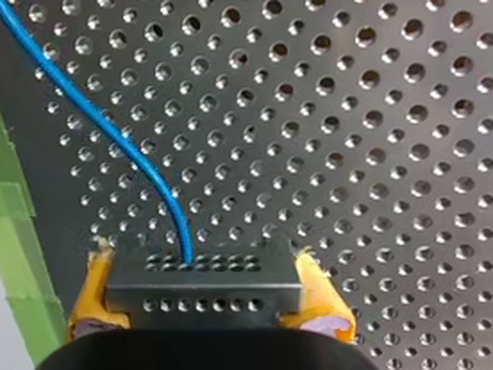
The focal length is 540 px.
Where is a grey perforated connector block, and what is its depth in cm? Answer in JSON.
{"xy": [225, 292], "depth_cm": 11.0}
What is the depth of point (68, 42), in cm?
28.4
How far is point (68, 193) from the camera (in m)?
0.332
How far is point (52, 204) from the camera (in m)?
0.339
